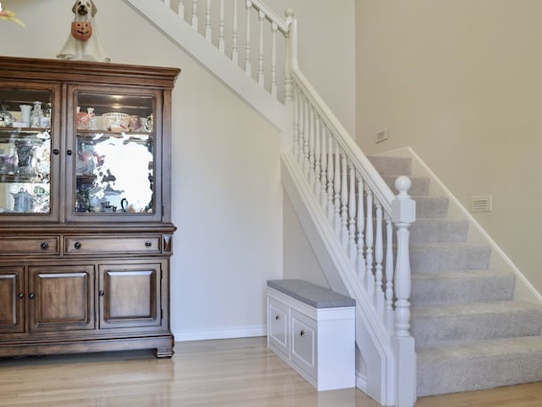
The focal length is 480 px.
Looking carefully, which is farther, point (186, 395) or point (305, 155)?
point (305, 155)

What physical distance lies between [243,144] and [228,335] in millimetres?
1547

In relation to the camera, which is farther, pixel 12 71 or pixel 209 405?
pixel 12 71

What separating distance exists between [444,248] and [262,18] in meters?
2.31

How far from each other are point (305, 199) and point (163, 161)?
1032 millimetres

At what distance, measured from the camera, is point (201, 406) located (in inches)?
93.6

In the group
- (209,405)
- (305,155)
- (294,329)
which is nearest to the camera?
(209,405)

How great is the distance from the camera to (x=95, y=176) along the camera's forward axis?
3.29m

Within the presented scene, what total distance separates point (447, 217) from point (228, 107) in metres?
1.95

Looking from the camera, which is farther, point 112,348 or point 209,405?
point 112,348

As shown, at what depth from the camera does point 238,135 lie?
12.8 ft

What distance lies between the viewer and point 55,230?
3047 millimetres

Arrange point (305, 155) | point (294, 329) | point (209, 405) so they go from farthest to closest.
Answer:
point (305, 155), point (294, 329), point (209, 405)

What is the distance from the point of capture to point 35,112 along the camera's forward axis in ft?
10.5

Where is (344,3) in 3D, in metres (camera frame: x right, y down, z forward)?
(0.79, -2.14, 5.13)

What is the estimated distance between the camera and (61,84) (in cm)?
316

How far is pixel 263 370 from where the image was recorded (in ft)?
9.77

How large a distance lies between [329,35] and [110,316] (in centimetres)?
360

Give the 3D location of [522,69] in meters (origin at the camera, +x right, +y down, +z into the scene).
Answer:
(1.65, -0.88, 3.16)

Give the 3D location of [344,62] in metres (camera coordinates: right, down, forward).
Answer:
(0.79, -1.51, 5.14)

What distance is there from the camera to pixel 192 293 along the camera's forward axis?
3.76 meters

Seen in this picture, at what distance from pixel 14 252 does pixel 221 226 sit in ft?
4.90

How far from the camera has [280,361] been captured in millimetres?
3157
